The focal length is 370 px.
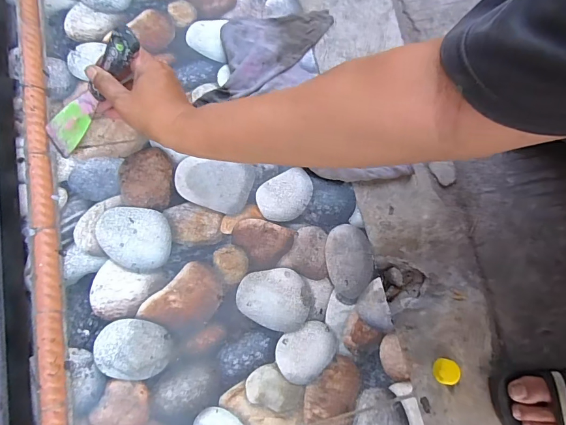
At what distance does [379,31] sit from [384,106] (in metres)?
0.402

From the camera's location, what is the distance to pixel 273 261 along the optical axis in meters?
0.484

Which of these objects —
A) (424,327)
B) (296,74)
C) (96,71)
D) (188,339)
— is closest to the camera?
(96,71)

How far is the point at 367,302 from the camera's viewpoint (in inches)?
19.07

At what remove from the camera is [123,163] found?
1.624 feet

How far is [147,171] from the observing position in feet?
1.624

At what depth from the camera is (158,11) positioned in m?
0.574

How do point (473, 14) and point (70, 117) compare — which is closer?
point (473, 14)

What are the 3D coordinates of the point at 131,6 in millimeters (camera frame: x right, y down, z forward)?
(-233, -318, 569)

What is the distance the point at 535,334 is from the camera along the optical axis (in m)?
0.502

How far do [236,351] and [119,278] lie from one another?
167mm

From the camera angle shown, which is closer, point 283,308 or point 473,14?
point 473,14

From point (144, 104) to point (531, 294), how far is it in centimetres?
55.0

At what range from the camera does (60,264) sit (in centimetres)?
44.6

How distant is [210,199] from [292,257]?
0.134 meters

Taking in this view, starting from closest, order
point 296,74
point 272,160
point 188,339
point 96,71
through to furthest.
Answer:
point 272,160, point 96,71, point 188,339, point 296,74

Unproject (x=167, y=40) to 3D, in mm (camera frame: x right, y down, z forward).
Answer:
(-175, -262, 562)

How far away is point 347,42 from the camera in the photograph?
60.1 centimetres

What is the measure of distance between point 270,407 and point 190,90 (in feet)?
1.448

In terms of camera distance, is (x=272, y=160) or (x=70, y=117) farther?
(x=70, y=117)

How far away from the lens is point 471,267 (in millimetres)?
526

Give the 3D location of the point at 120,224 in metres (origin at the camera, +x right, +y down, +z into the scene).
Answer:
(-0.208, 0.015, 0.472)

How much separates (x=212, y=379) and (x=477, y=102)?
38.8 cm
